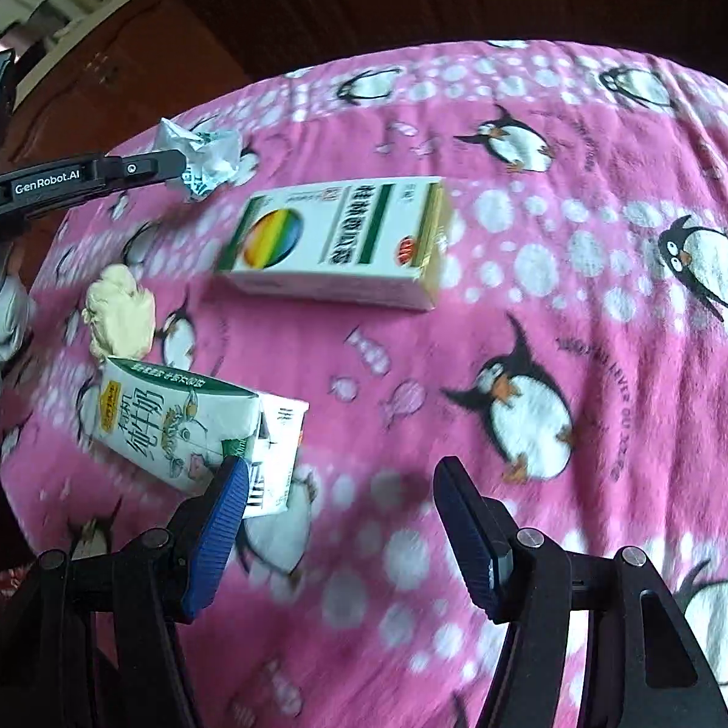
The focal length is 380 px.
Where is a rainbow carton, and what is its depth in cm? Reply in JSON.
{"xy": [357, 240], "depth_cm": 14.1}
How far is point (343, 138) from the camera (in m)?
0.204
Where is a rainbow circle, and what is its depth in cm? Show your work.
Location: (272, 238)
Edges: (246, 264), (298, 212)
Size in pixels = √((298 - 246)² + (264 - 212)²) = 74 px
True size ≈ 3.4 cm
Depth = focal length × true size / size in pixels = 380 × 3.4 / 74 = 17.5 cm
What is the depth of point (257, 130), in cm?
25.0
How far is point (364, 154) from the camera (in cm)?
19.2
